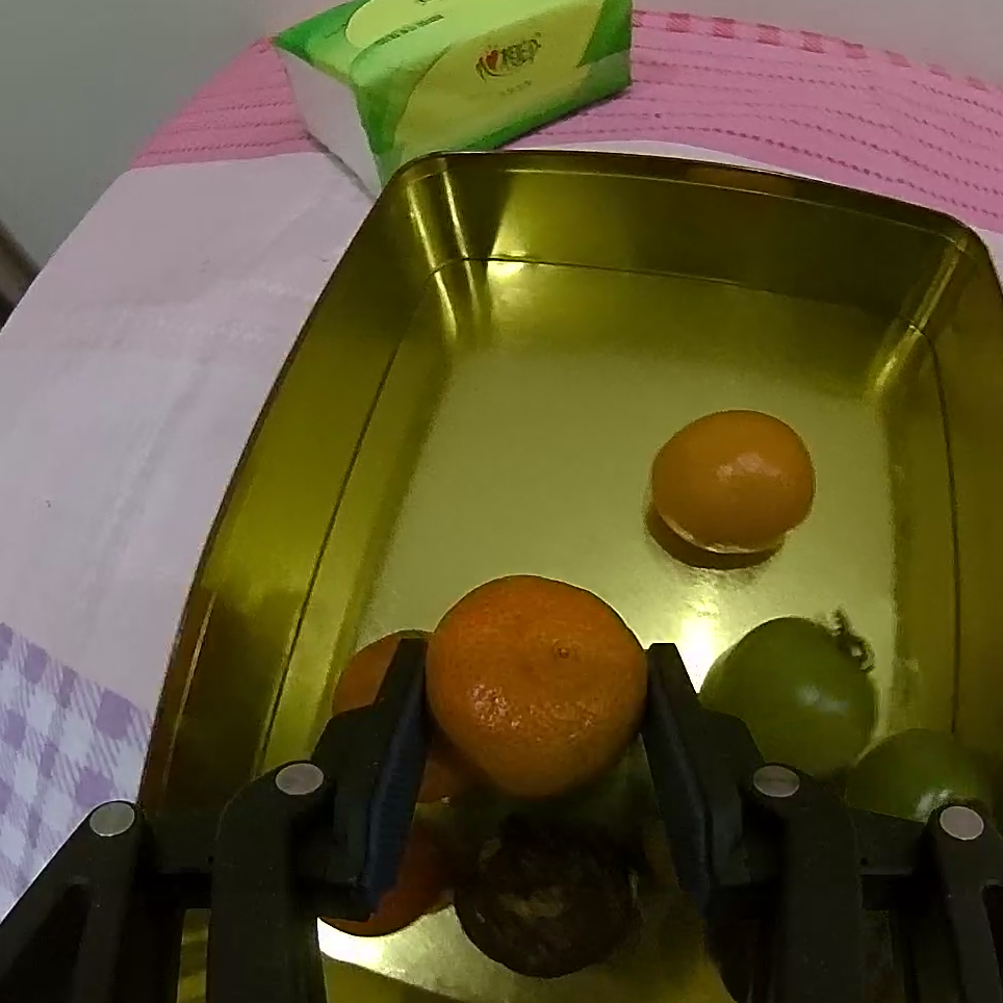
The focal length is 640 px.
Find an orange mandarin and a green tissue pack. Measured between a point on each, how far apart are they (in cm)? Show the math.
Orange mandarin: at (536, 679), depth ≈ 9.6 cm
Green tissue pack: at (457, 62), depth ≈ 20.0 cm
Offset in the image plane ≈ 19.0 cm
Depth offset = 20.0 - 9.6 = 10.4 cm
Distance = sqrt(offset in the image plane^2 + depth offset^2) = sqrt(19.0^2 + 10.4^2) = 21.7 cm
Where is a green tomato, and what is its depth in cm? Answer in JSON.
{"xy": [792, 697], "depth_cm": 11.3}
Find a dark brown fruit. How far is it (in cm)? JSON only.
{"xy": [547, 905], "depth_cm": 10.5}
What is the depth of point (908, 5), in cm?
23.5
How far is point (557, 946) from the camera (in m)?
0.103
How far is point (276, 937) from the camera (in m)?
0.048
